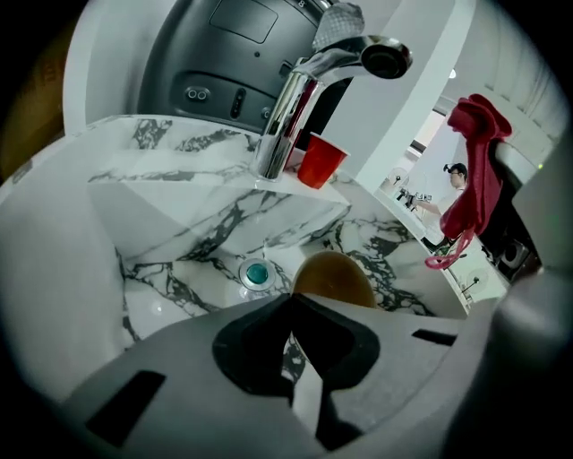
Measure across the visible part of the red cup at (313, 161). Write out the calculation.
Actual span ≈ 5.4 cm
Opposite edges: (303, 155), (333, 172)
Span in pixels = √((333 − 303)² + (172 − 155)²) = 34 px
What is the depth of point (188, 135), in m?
0.13
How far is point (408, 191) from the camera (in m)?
3.44
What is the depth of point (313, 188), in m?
0.23
